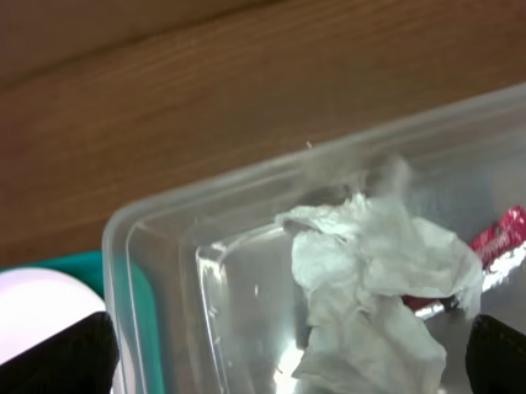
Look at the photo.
lateral move to align with the white plate at x=28, y=302	0.200 m left.
the white plate at x=28, y=302 forward separation from the jaw tips along the approach axis	0.166 m.
